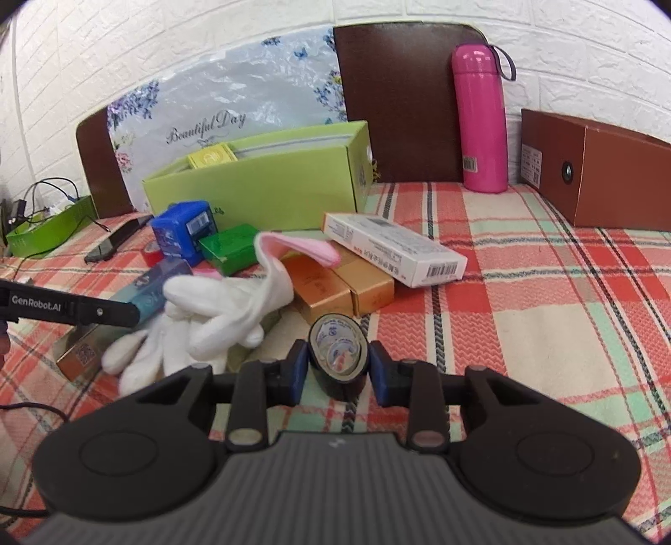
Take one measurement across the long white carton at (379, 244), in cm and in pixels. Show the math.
Real span ≈ 12.4 cm
Edges: (324, 219), (457, 280)
Apparent span = √((457 - 324)² + (280 - 219)²) = 146 px
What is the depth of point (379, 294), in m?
0.22
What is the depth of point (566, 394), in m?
0.13
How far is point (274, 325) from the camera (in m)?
0.23
